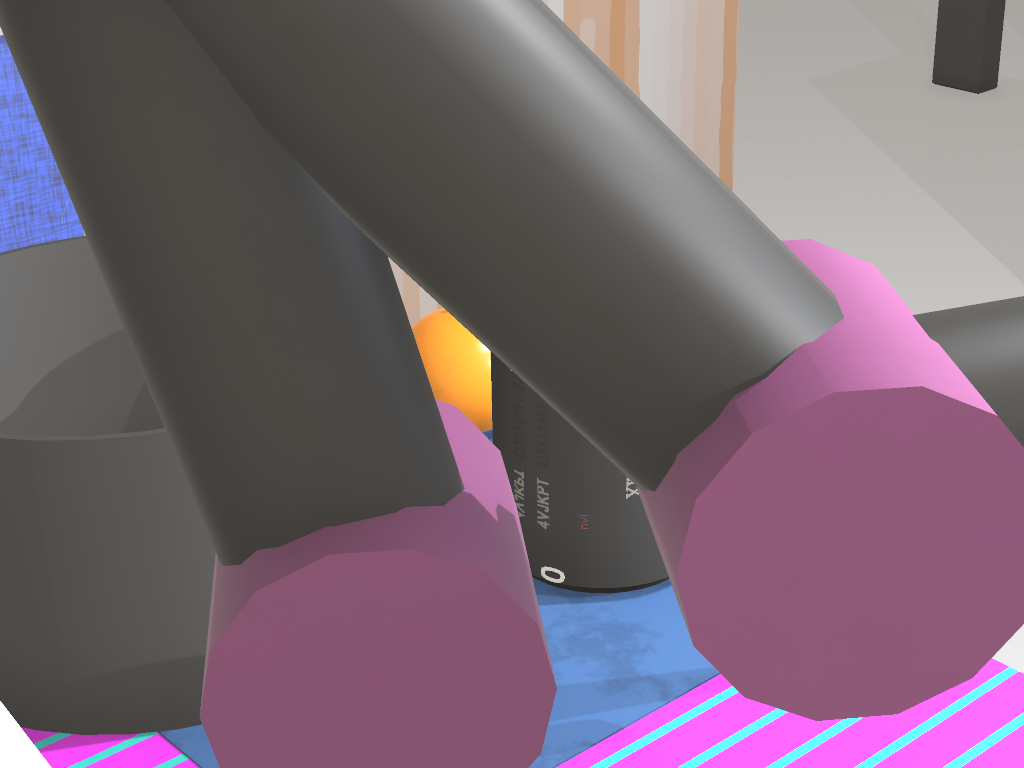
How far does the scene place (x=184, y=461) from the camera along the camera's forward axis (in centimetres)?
42.1

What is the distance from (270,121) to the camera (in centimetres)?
37.2

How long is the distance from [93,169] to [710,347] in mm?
138

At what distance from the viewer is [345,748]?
0.421 meters

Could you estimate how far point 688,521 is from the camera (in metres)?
0.377

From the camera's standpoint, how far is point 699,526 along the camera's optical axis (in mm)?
376

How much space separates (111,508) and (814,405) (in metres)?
0.284

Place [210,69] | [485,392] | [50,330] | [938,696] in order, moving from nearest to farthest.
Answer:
[210,69]
[938,696]
[50,330]
[485,392]

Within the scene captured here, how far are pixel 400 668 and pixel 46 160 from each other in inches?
30.54

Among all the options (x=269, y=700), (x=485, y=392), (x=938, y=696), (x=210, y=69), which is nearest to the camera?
(x=210, y=69)

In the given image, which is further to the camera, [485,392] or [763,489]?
[485,392]

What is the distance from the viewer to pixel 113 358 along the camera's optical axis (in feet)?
2.485

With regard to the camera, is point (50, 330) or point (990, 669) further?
point (50, 330)

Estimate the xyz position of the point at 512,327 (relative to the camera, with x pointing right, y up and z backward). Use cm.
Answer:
(0.0, 1.2, -38.5)

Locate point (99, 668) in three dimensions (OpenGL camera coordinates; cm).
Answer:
(-14.0, -9.6, -60.0)

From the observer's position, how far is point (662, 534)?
0.395 meters

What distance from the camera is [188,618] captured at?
0.597 meters

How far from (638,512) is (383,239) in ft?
1.009

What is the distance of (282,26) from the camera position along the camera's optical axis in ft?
1.165

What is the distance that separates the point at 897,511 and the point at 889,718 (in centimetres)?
25.5

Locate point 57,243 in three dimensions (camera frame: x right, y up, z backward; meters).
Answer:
(-0.187, 0.058, -0.730)

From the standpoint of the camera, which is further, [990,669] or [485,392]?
[485,392]

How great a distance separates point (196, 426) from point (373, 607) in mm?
58
